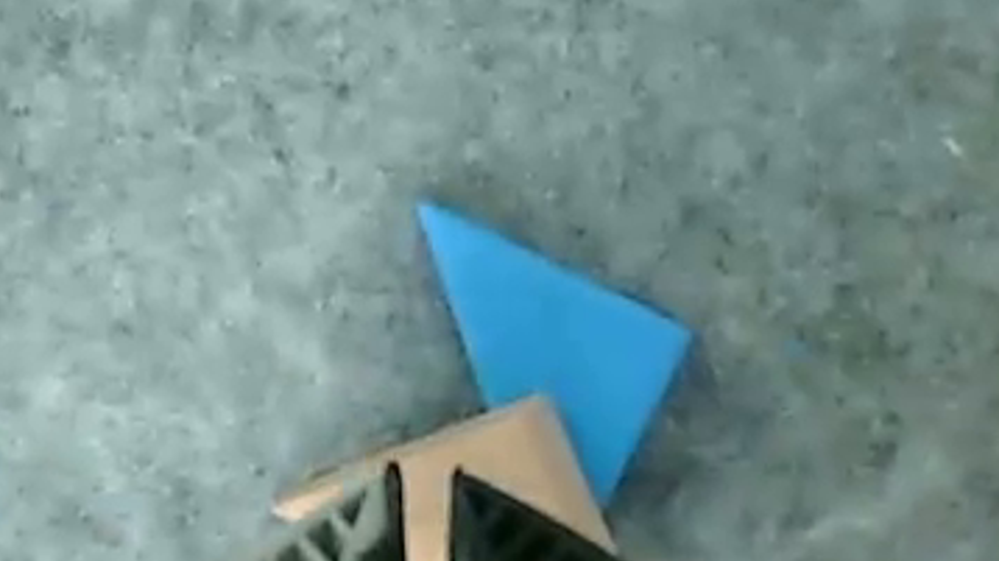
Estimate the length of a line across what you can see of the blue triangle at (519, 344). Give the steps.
Actual size ≈ 1.7 cm
Edges: (488, 405), (560, 266)
Size in the image = sqrt((560 - 488)^2 + (405 - 266)^2) = 157 px
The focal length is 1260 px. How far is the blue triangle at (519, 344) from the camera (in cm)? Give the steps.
Depth = focal length * actual size / size in the image = 1260 * 1.7 / 157 = 13.6 cm
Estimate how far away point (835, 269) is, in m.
0.139
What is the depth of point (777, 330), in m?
0.139
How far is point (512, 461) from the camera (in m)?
0.126
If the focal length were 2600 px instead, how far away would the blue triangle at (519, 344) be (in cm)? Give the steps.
Depth = focal length * actual size / size in the image = 2600 * 1.7 / 157 = 28.2 cm
